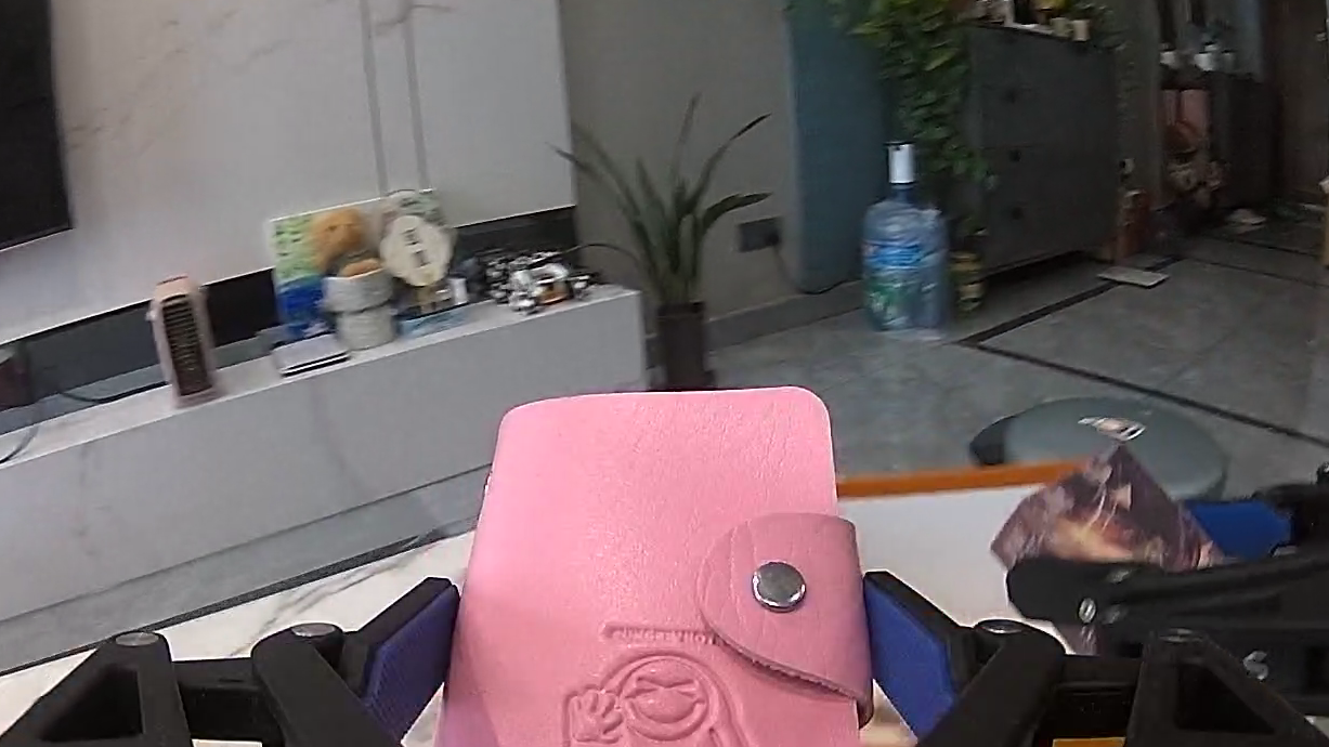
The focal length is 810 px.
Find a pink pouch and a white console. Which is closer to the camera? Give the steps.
Pink pouch: at (624, 673), depth: about 12.3 cm
White console: at (143, 507), depth: about 130.0 cm
Comparison: 12.3 < 130.0
Closer: pink pouch
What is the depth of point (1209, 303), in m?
2.488
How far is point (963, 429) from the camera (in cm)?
173.4
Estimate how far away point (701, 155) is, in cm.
218.6
